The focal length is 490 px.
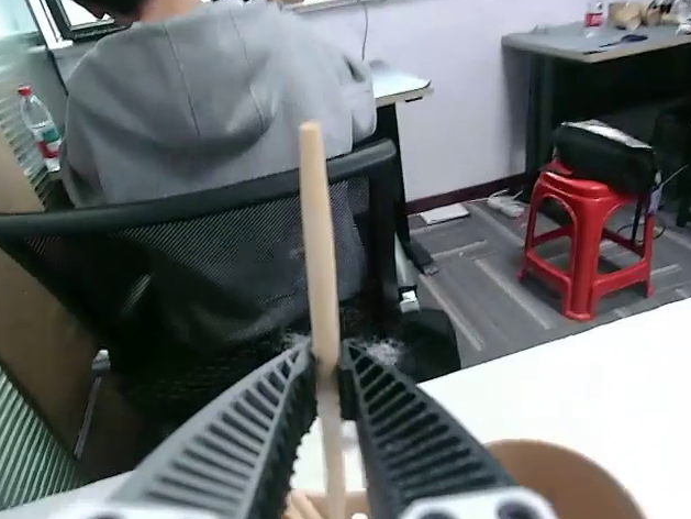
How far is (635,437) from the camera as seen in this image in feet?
1.247

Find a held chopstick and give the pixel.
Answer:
(313,260)

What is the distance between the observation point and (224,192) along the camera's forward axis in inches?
22.06

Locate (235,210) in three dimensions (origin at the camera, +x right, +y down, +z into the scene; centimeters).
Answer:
(-13.7, -6.1, 61.7)

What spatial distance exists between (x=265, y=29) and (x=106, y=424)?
3.129ft

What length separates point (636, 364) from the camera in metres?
0.440

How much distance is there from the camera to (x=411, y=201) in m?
2.295

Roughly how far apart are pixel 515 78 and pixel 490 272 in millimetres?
905

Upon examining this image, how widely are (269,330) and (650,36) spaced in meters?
1.766

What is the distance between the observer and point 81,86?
72.7cm

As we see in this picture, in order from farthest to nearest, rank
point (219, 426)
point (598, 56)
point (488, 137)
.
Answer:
point (488, 137) > point (598, 56) > point (219, 426)

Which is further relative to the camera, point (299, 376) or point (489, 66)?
point (489, 66)

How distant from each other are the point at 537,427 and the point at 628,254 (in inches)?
62.43

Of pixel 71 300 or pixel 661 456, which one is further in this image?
pixel 71 300

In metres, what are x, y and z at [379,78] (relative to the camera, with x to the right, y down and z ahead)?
(0.118, -0.629, 1.732)

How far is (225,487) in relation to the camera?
0.082 meters

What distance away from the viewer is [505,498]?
0.247ft

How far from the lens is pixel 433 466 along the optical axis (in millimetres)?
87
